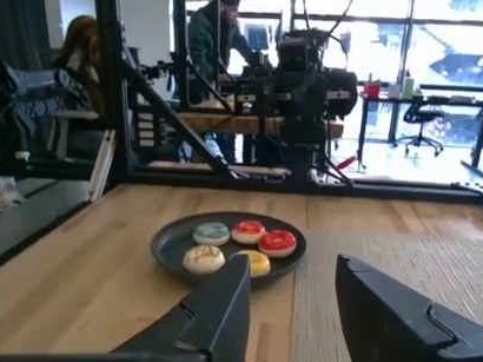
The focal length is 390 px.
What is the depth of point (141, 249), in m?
0.513
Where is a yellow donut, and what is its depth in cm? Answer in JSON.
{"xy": [259, 261], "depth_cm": 45.0}
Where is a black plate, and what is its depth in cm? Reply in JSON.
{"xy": [173, 241], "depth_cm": 51.0}
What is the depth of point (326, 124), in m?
0.729
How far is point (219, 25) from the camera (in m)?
2.880
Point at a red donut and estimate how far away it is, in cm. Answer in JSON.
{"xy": [278, 242], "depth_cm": 49.9}
